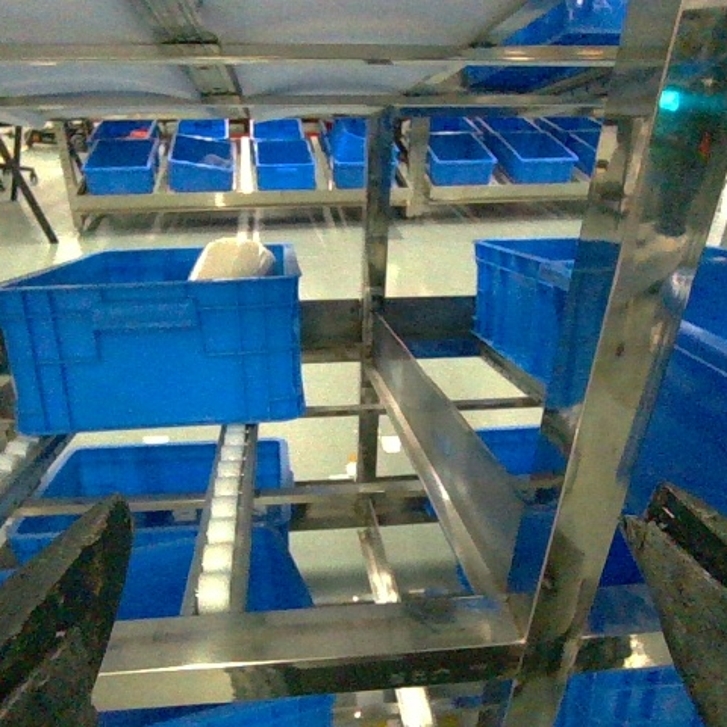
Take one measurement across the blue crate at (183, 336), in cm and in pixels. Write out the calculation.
Physical span ≈ 30.1 cm
Edges: (6, 346), (298, 330)
Span in pixels = √((298 - 6)² + (346 - 330)²) = 292 px
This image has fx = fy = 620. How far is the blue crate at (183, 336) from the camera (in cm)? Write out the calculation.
Depth = focal length · physical span / span in pixels = 620 · 30.1 / 292 = 63.9 cm
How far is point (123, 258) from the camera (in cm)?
101.3
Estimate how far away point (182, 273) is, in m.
1.001
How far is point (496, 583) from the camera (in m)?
0.475
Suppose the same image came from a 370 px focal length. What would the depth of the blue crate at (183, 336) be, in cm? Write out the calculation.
Depth = focal length · physical span / span in pixels = 370 · 30.1 / 292 = 38.1 cm
